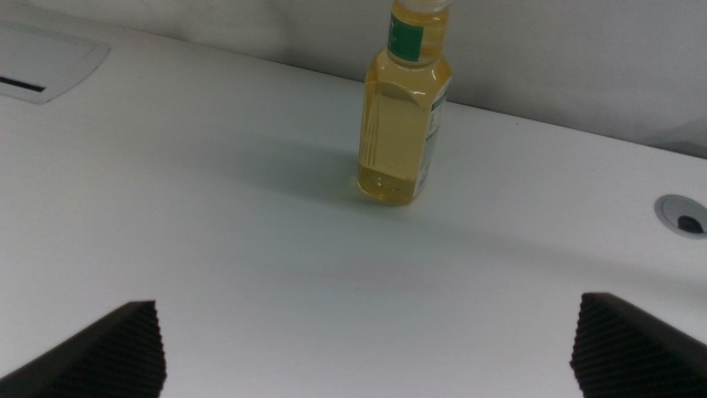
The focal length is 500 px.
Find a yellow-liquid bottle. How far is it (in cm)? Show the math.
Position in the image: (409, 75)
Edges: (366, 89), (441, 107)
Span in the image = √((441 − 366)² + (107 − 89)²) = 77 px
Actual span ≈ 5.9 cm
Distance from the camera = focal length × actual span ÷ span in the image = 500 × 5.9 ÷ 77 = 38.3 cm
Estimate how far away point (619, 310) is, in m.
0.104
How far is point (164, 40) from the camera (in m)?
0.626
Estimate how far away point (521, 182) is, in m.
0.492
